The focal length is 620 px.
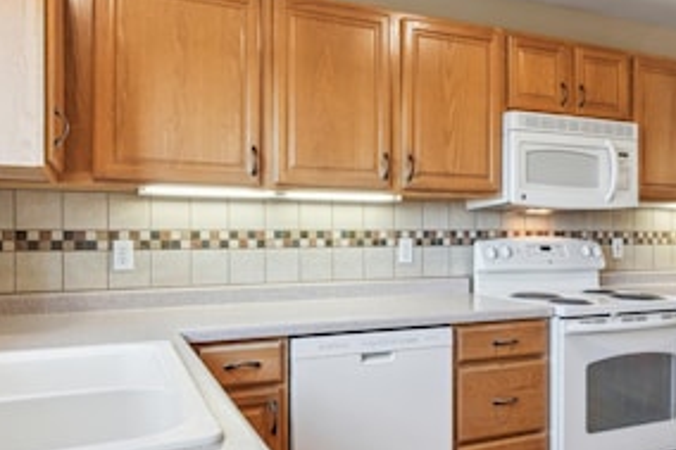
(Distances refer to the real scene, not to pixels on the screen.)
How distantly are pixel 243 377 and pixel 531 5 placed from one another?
2.36 m

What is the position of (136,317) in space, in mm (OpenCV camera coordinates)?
(-674, 325, 2179)

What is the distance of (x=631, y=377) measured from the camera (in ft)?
7.80

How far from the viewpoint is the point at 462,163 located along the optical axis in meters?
2.53

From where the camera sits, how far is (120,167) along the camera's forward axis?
6.78 feet

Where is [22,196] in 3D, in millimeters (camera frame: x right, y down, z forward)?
(-1075, -90, 2265)

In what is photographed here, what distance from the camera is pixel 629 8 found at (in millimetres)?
3164

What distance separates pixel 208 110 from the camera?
218 cm

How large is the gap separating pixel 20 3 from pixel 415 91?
1.36 metres

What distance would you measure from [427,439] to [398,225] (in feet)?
3.28

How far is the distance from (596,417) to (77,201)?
2.11 meters

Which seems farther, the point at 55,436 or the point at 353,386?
the point at 353,386

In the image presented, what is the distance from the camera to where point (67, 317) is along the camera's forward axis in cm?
219

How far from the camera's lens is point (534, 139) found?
8.51 feet

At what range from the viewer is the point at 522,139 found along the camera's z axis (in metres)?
2.57

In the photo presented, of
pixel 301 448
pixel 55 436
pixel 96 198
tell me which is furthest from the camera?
pixel 96 198

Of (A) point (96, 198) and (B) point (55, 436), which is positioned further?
(A) point (96, 198)

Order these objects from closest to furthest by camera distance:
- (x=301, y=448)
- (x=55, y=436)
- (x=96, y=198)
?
1. (x=55, y=436)
2. (x=301, y=448)
3. (x=96, y=198)

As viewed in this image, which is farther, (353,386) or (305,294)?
(305,294)

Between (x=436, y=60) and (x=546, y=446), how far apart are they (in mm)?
1579

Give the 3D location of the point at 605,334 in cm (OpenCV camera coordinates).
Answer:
(105, 43, 231)

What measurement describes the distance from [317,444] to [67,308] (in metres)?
1.02

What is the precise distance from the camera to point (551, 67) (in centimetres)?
269
